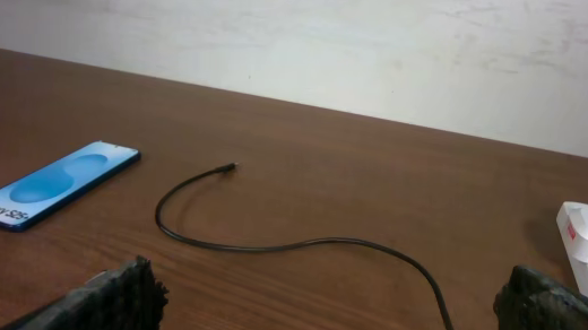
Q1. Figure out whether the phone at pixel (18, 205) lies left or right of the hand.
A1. Left.

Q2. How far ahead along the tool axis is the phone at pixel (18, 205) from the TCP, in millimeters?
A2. 231 millimeters.

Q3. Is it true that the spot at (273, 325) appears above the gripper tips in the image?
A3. No.

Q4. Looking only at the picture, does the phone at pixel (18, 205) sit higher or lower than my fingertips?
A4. Higher.

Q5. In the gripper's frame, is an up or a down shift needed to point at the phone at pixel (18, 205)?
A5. Down.

